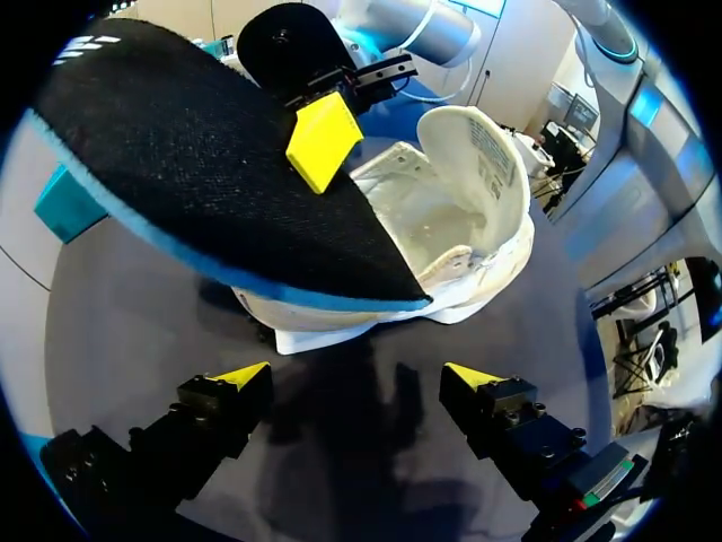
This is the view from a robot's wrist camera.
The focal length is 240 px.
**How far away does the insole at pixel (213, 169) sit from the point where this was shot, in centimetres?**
4.3 centimetres

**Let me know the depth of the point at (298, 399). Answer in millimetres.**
172 millimetres

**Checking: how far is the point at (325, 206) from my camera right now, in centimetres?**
7.8 centimetres

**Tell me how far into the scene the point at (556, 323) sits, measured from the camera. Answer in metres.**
0.219 metres

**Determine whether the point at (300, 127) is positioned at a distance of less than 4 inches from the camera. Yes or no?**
Yes

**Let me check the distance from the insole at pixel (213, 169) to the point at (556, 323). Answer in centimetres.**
34.2 centimetres

